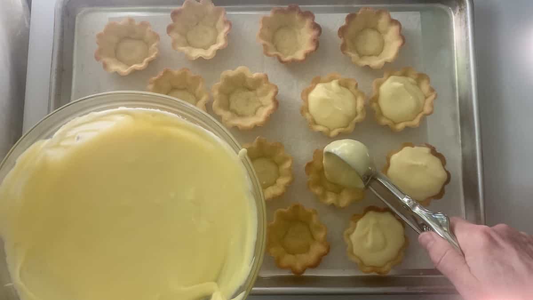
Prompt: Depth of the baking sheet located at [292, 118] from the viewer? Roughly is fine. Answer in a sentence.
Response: In this image, the depth of the baking sheet located at [292, 118] is roughly 71 cm.

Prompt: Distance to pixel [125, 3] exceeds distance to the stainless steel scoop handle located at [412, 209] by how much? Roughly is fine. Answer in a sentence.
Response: Compared with the stainless steel scoop handle located at [412, 209], pixel [125, 3] is farther from the lens by 10 cm.

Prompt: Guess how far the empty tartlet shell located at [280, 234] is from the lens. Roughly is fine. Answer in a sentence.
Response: The camera is separated from the empty tartlet shell located at [280, 234] by 68 cm.

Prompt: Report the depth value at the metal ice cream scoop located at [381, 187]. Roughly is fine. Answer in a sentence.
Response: Judging by eye, the metal ice cream scoop located at [381, 187] is 69 cm from the camera.

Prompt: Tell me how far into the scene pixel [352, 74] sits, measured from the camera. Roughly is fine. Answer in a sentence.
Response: The estimated depth of pixel [352, 74] from the camera is 72 cm.

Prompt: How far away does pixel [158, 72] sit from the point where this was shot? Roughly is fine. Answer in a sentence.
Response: Pixel [158, 72] sits 72 cm from the camera.

